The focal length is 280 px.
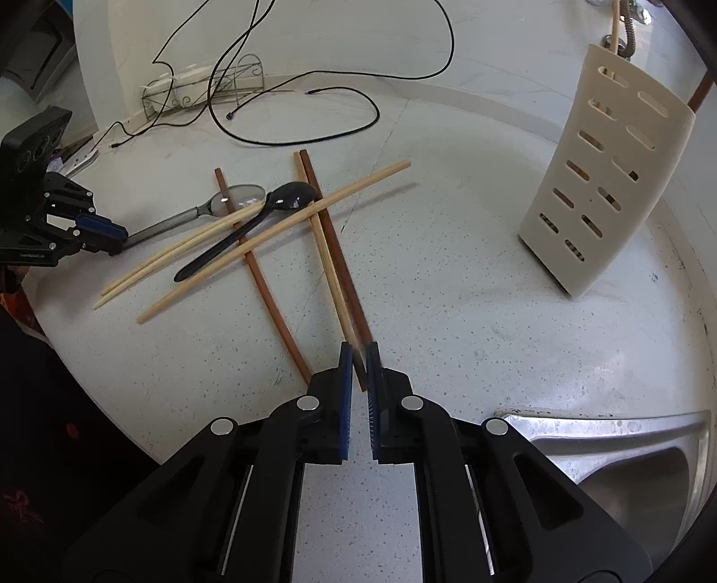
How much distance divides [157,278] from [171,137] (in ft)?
1.110

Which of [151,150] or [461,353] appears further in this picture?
[151,150]

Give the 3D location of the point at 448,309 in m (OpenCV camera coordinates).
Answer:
(0.056, 0.016, 0.159)

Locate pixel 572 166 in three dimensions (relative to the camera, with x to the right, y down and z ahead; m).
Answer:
(0.138, -0.074, 0.123)

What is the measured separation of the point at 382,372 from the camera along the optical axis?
0.319 feet

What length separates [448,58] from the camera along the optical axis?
32.5cm

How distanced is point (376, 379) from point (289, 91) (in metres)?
0.548

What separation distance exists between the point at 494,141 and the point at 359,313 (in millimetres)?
329

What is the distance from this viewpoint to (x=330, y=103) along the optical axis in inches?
14.63

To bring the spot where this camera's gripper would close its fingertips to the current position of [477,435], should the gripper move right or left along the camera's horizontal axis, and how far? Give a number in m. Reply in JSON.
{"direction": "right", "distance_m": 0.035}

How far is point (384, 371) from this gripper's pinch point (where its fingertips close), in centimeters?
3.2

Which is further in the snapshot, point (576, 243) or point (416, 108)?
point (416, 108)

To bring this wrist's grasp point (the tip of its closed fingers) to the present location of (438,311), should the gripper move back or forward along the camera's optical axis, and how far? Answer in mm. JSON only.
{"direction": "forward", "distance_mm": 29}

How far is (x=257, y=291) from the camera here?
6.49 inches

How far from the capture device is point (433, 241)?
0.192 m

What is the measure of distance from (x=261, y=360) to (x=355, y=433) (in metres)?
0.063

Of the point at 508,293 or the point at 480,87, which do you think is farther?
the point at 480,87

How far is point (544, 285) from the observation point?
171 millimetres

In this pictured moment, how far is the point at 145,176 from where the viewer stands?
0.871 feet

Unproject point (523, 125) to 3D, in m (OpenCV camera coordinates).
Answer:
(0.297, -0.281, 0.365)

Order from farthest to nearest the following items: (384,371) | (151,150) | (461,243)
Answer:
(151,150), (461,243), (384,371)

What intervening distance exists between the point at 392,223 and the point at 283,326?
11.1 centimetres

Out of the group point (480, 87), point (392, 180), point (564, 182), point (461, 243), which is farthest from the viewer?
point (480, 87)

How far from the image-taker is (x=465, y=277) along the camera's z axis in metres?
0.174

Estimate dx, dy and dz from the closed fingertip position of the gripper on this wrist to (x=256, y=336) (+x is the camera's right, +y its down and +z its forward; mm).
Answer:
(-57, -7, 18)

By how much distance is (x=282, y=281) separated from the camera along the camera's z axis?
170 millimetres

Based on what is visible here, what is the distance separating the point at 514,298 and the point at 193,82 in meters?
0.622
